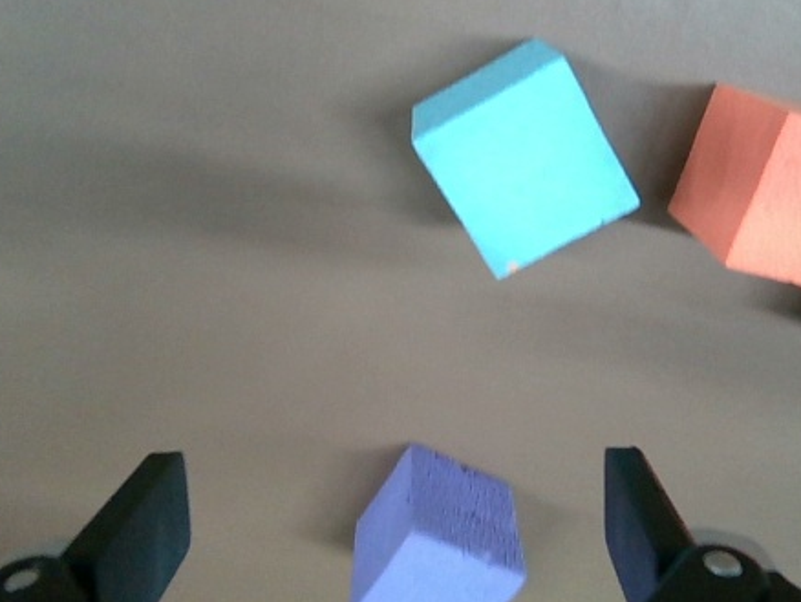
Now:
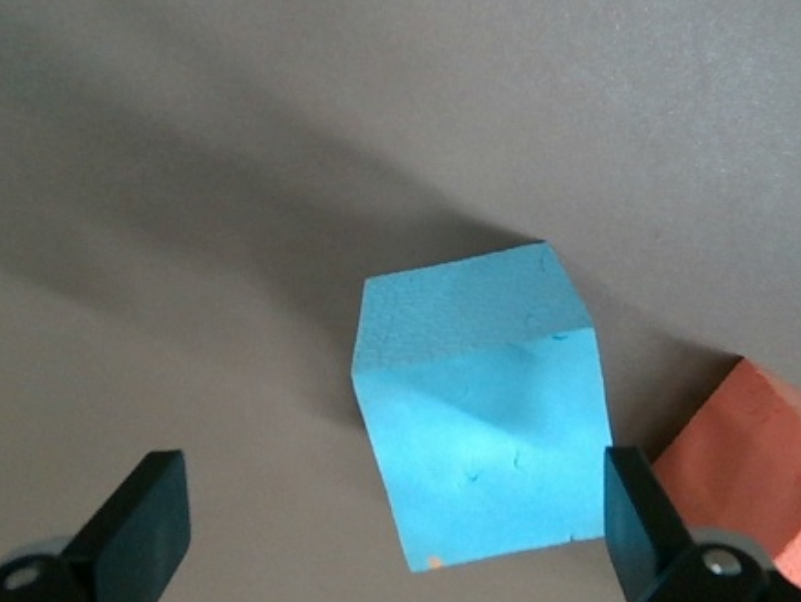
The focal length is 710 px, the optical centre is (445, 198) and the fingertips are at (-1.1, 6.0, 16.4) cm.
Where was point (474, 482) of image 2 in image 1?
[521, 195]
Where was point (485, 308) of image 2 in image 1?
[495, 79]
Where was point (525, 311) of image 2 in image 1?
[522, 68]
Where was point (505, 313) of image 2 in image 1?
[509, 75]
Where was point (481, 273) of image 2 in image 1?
[490, 68]
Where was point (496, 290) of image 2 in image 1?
[501, 69]
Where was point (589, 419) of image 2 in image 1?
[585, 124]
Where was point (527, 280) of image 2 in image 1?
[522, 58]
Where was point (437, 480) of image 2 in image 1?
[495, 200]
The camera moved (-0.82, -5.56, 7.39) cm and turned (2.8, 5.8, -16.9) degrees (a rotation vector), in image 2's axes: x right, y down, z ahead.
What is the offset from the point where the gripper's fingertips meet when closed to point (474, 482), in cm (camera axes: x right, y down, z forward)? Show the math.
Match in image 1: (521, 195)
Lens distortion: small
With the camera's turn undone = (521, 195) rotated by (-2.8, -5.8, 16.9) degrees = (442, 241)
Parallax in y = 241 - 482 = -241 px
Pixels from centre = 241 - 198 = 43 px
Depth = (focal length * move down - pixels from centre * move ahead) / parallax = (710 * (-5.56) - 43 * 7.39) / (-241) = (-3947.6 - 317.77) / (-241) = -4265.37 / (-241) = 17.7 cm
Right of the camera = (x - centre x) * depth / focal length = (474 - 445) * 17.7 / 710 = 0.7 cm
Down from the camera = (y - centre y) * depth / focal length = (482 - 198) * 17.7 / 710 = 7.1 cm
Offset = (right, down, depth) - fingertips = (0.7, 7.1, 17.7) - (-1.1, 6.0, 16.4) = (1.8, 1.1, 1.3) cm
Between the fingers? maybe
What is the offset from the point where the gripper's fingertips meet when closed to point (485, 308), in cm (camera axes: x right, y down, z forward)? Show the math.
Match in image 1: (495, 79)
Lens distortion: small
With the camera's turn undone = (495, 79) rotated by (-2.8, -5.8, 16.9) degrees = (451, 123)
Parallax in y = 123 - 308 = -185 px
Pixels from centre = 123 - 198 = -75 px
Depth = (focal length * move down - pixels from centre * move ahead) / parallax = (710 * (-5.56) - (-75) * 7.39) / (-185) = (-3947.6 - (-554.25)) / (-185) = -3393.35 / (-185) = 18.3 cm
Right of the camera = (x - centre x) * depth / focal length = (485 - 445) * 18.3 / 710 = 1.0 cm
Down from the camera = (y - centre y) * depth / focal length = (308 - 198) * 18.3 / 710 = 2.8 cm
Offset = (right, down, depth) - fingertips = (1.0, 2.8, 18.3) - (-1.1, 6.0, 16.4) = (2.1, -3.2, 1.9) cm
Between the fingers? no
